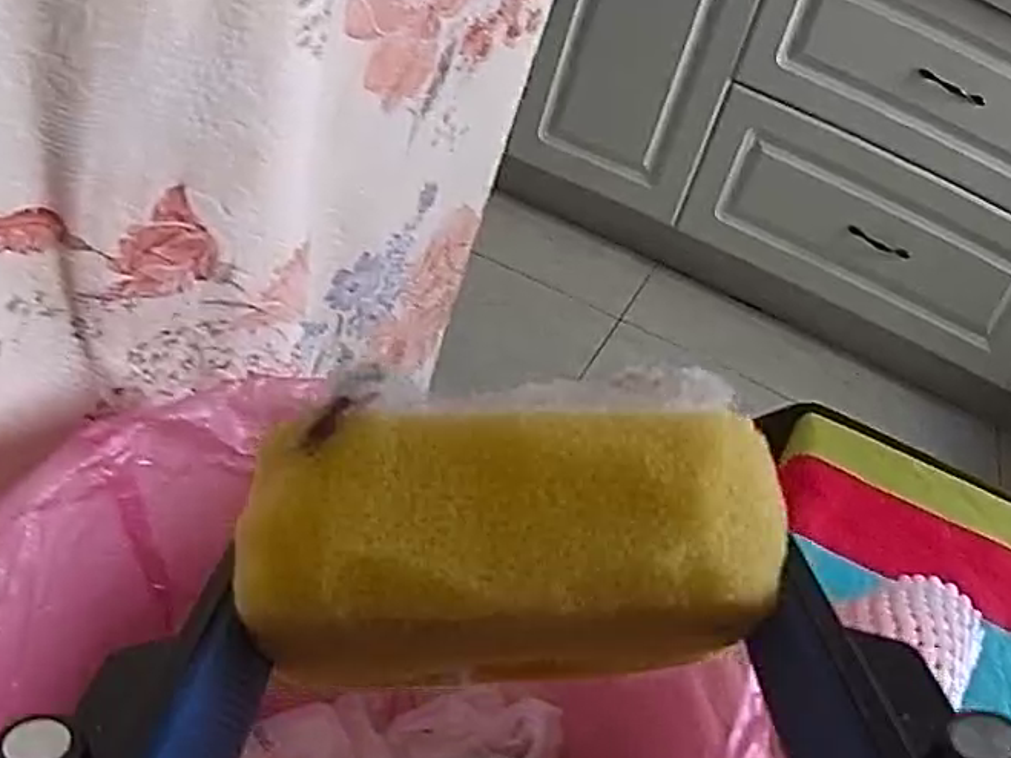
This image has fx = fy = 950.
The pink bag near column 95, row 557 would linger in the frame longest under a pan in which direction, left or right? left
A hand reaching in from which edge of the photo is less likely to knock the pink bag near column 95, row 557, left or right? right
